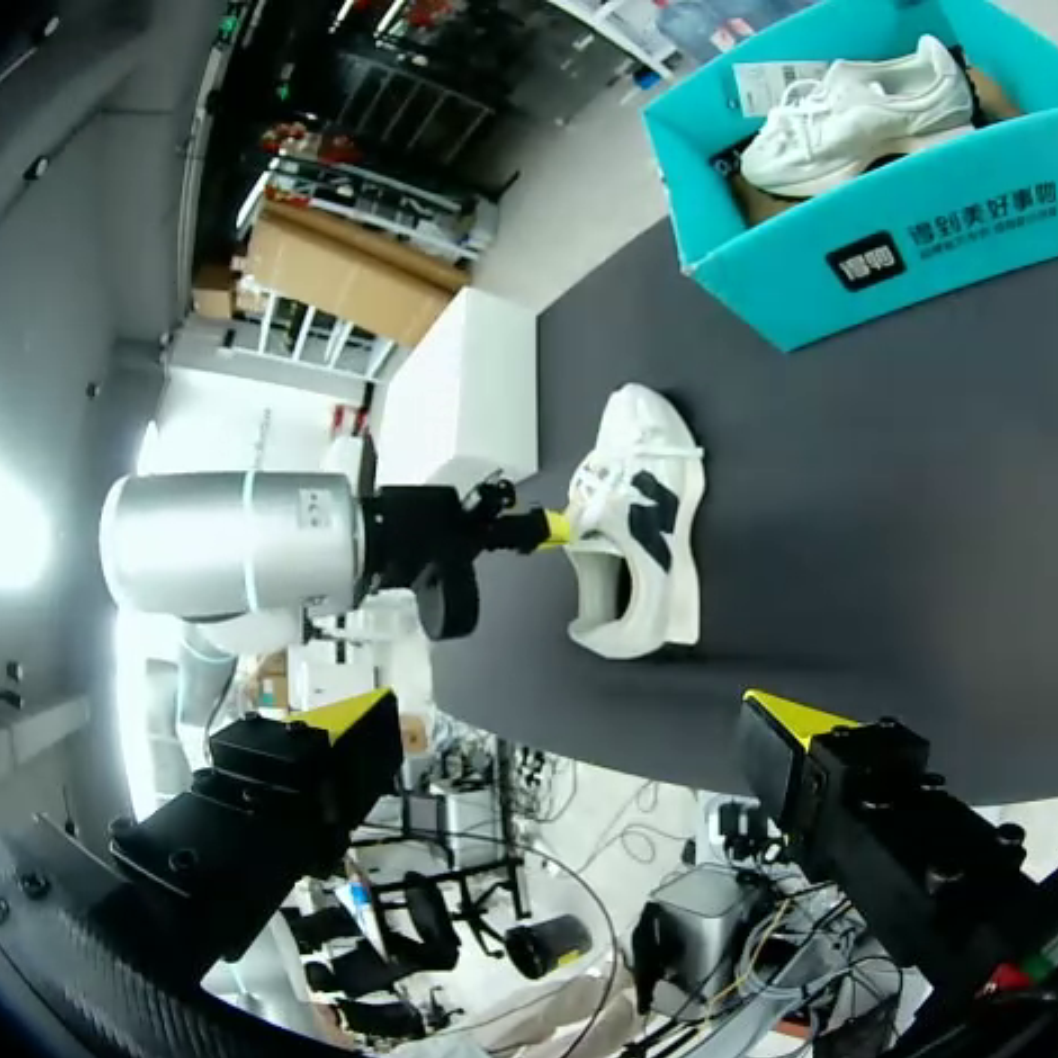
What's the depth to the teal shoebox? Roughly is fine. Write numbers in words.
Nine inches.
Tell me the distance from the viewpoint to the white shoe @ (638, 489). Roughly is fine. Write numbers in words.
Seventeen inches.
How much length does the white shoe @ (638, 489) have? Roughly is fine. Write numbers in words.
Eleven inches.
